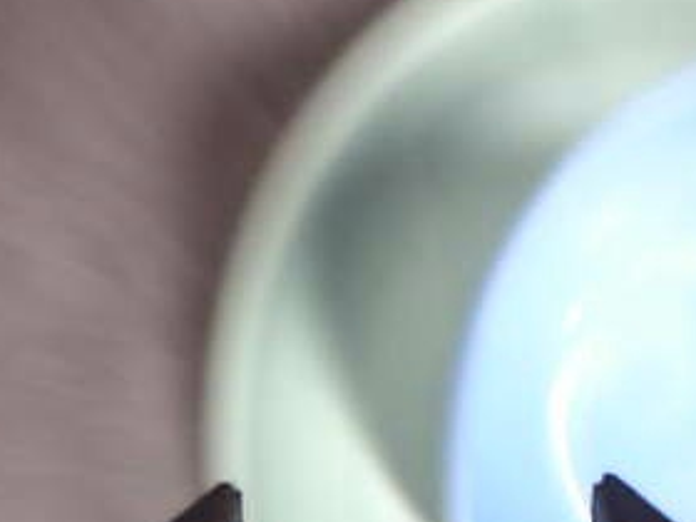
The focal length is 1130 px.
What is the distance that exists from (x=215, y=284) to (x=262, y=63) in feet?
0.15

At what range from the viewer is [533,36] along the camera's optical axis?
228 millimetres

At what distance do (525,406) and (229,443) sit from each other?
0.213ft

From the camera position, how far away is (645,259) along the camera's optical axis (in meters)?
0.23

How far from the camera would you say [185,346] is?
22.0 centimetres

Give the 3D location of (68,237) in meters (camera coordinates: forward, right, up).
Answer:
(0.217, -0.052, 0.004)

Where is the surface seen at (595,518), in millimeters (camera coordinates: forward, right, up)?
(115, 25, -26)

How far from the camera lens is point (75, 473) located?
0.22m

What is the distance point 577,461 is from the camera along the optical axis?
0.23 m

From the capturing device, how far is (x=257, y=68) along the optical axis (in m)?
0.22

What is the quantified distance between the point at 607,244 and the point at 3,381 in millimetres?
121

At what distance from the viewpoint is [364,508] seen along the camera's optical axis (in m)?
0.22

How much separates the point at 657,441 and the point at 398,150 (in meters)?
0.08

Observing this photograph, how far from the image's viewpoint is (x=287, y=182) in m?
0.20

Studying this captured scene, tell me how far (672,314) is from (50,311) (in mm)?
125

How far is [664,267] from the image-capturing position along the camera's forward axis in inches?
9.21

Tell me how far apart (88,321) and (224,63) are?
0.06 metres

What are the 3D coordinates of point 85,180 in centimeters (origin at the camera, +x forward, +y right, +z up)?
(21.7, -4.9, 1.5)
